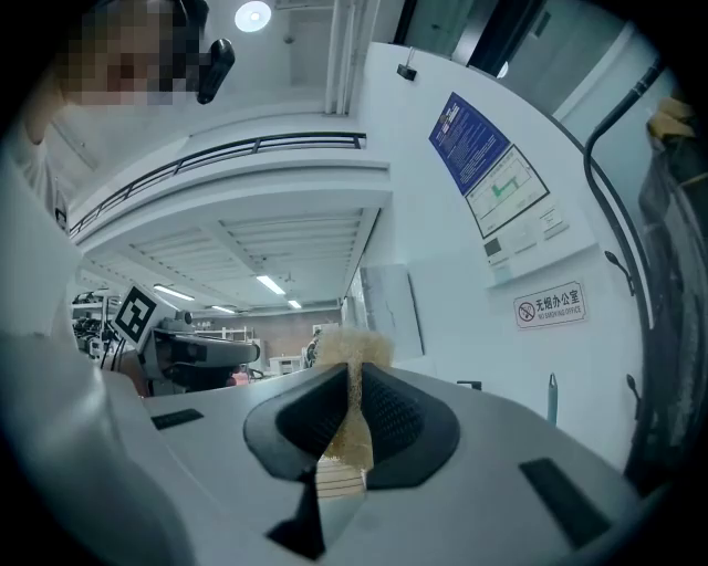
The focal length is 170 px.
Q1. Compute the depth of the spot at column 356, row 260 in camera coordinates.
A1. 2871 mm

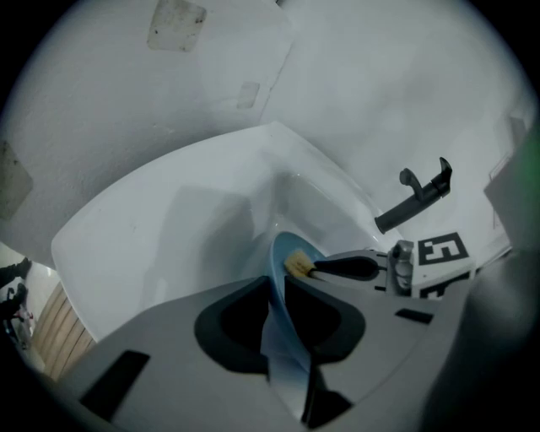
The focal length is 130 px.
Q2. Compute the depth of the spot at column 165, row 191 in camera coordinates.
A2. 88 mm

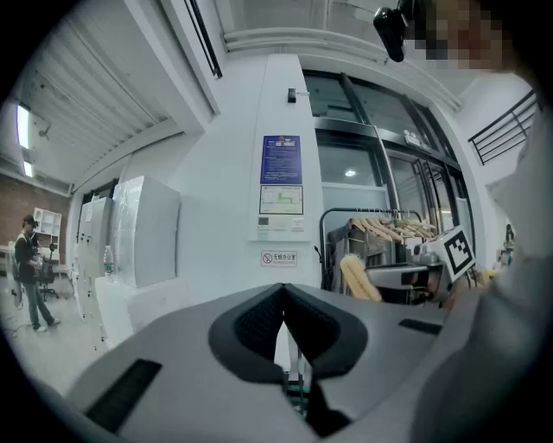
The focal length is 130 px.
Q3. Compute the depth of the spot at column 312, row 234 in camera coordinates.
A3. 848 mm

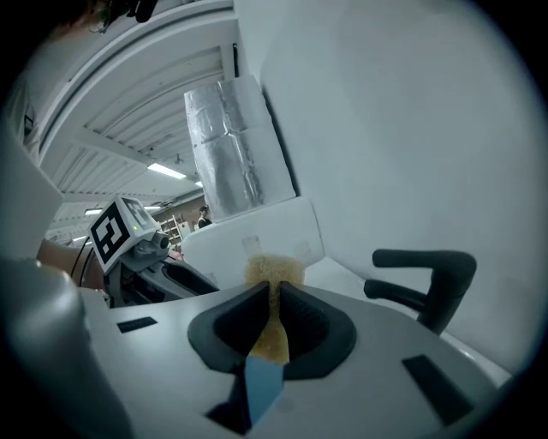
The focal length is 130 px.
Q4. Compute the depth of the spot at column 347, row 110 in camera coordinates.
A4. 185 mm

